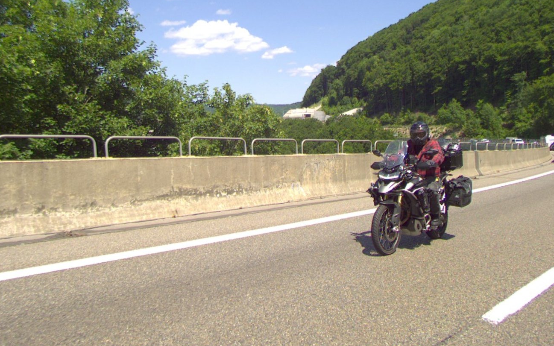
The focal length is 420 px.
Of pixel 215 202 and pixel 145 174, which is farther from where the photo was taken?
pixel 215 202

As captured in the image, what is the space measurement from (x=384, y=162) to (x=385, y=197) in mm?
499

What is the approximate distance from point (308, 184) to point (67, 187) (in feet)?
20.9

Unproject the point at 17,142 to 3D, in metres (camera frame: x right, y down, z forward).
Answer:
(-7.24, -0.79, 11.20)

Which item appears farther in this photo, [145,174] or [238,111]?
[238,111]

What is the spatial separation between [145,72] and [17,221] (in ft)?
32.3

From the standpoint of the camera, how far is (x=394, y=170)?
6.13 m

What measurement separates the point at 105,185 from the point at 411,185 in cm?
517

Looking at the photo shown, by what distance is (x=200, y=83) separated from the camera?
1682cm

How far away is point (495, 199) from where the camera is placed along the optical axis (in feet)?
38.5

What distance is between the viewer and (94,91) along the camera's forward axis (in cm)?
1560

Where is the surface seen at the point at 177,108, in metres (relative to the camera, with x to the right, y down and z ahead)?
(-3.66, -2.26, 15.18)

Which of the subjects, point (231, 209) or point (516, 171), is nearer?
point (231, 209)

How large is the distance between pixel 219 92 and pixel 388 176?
1279 cm

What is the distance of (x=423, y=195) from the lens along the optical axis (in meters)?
6.02

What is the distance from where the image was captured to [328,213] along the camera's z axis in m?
9.20

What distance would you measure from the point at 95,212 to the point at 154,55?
9041 mm

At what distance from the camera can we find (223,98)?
1721 centimetres

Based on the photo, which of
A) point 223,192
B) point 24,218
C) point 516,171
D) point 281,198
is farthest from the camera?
point 516,171

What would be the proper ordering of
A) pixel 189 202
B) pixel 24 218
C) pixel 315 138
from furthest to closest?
pixel 315 138 → pixel 189 202 → pixel 24 218

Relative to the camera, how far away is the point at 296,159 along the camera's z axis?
11.3 meters

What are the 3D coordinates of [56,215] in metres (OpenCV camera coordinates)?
(-3.71, 0.69, 6.88)

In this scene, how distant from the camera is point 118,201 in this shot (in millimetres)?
7692
